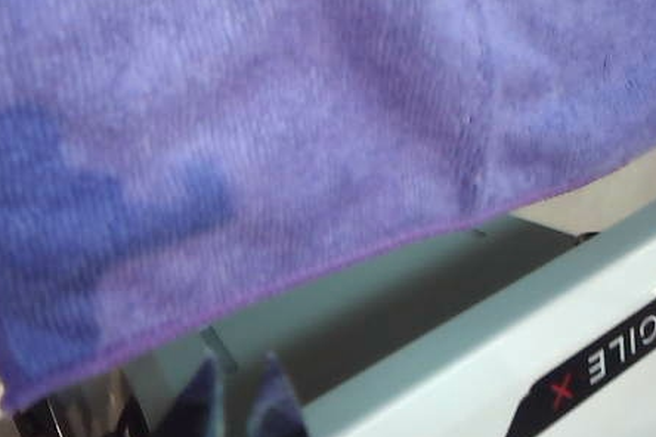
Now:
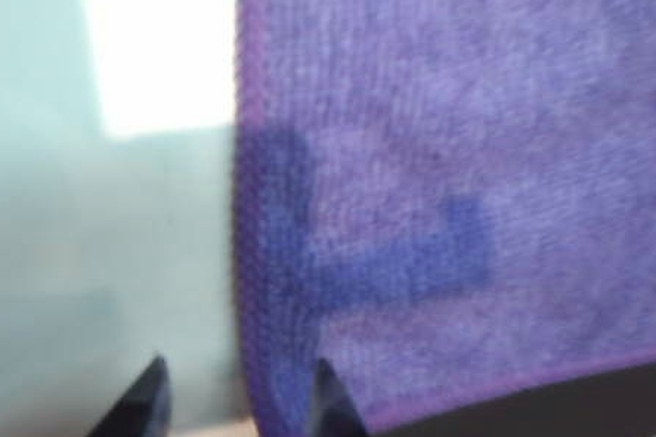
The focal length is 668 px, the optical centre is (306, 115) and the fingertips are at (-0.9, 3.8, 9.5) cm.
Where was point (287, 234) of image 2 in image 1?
out of view
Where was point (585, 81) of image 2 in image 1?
[219, 51]
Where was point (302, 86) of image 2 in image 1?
out of view
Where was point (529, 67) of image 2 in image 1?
[172, 46]
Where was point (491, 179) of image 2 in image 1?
[169, 140]
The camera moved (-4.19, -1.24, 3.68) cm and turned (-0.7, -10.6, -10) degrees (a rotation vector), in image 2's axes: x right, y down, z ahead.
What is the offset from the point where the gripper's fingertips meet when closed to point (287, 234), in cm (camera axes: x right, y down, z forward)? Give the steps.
In image 1: out of view, so can't triangulate
Estimated depth ≈ 12.5 cm
Right of the camera = (x - centre x) · depth / focal length = (287 - 306) · 12.5 / 668 = -0.4 cm
Down from the camera = (y - centre y) · depth / focal length = (234 - 115) · 12.5 / 668 = 2.2 cm
From the fingertips = (right, down, depth) - fingertips = (-0.4, 2.2, 12.5) - (-0.9, 3.8, 9.5) = (0.5, -1.6, 3.0) cm
Between the fingers? no
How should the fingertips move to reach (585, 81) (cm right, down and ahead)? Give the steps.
In image 1: (219, 51)
Lens distortion: small
With the camera's turn undone = (219, 51) rotated by (0.7, 10.6, 10) degrees = (356, 40)
Disparity in x = 356 - 585 = -229 px
Pixels from centre = 356 - 306 = 50 px
Depth = (focal length · move right - pixels from centre · move ahead) / disparity = (668 · (-4.19) - 50 · 3.68) / (-229) = (-2798.92 - 184) / (-229) = -2982.92 / (-229) = 13.0 cm
Right of the camera = (x - centre x) · depth / focal length = (585 - 306) · 13.0 / 668 = 5.4 cm
Down from the camera = (y - centre y) · depth / focal length = (81 - 115) · 13.0 / 668 = -0.7 cm
From the fingertips = (right, down, depth) - fingertips = (5.4, -0.7, 13.0) - (-0.9, 3.8, 9.5) = (6.3, -4.5, 3.5) cm
Between the fingers? no
